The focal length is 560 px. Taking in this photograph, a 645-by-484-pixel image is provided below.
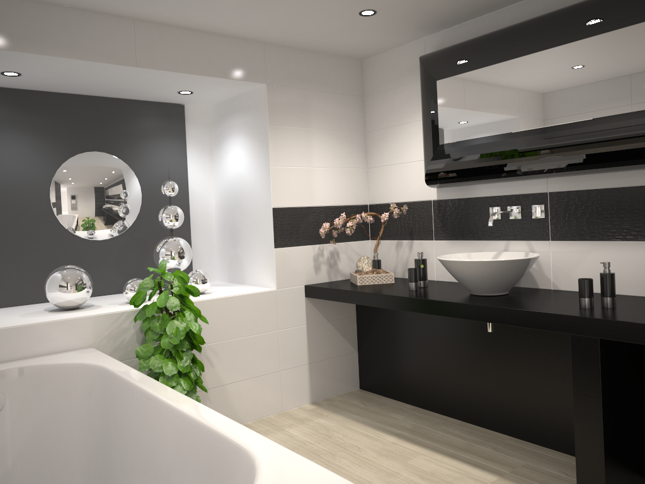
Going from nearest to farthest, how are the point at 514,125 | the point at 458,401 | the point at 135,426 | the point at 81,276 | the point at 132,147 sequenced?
the point at 135,426 < the point at 514,125 < the point at 81,276 < the point at 458,401 < the point at 132,147

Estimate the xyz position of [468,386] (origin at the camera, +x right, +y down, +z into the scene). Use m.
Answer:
(0.91, 1.01, 3.46)

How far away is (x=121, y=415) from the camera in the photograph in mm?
2399

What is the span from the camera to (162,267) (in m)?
3.10

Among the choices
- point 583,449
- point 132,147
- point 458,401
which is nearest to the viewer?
point 583,449

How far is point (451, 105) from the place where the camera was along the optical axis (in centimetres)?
337

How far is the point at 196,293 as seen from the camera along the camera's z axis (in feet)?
10.1

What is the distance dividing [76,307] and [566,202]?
2887mm

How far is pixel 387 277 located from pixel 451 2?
1.79 meters

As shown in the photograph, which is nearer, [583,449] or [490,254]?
[583,449]

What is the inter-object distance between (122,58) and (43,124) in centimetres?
90

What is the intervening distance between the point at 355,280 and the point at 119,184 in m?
1.80

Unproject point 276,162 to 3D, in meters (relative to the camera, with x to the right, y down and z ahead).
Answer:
(-0.32, -0.42, 3.84)

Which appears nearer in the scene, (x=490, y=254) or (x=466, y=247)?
(x=490, y=254)

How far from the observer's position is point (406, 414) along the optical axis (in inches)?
144

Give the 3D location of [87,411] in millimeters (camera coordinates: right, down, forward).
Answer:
(-1123, 898, 2664)

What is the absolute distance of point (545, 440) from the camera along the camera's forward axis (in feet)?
10.1

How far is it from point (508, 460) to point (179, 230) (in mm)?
2730

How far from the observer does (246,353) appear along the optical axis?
3.66 meters

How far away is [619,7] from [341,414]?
2.84 m

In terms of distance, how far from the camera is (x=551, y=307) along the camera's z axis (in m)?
2.63

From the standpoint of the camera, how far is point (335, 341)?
413 cm

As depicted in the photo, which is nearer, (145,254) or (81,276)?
(81,276)
